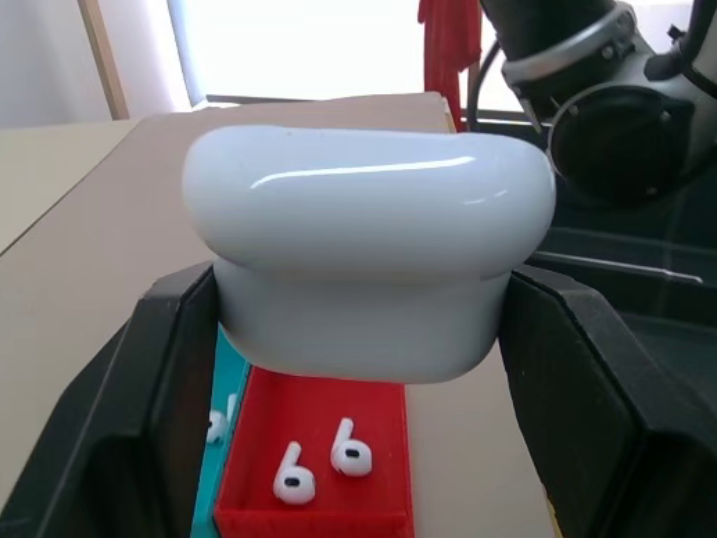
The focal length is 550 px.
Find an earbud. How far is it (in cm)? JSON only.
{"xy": [350, 454], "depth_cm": 23.9}
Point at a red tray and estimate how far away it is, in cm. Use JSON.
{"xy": [352, 516], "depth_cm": 18.7}
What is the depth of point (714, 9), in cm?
24.1
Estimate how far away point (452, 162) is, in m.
0.076
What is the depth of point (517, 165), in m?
0.075
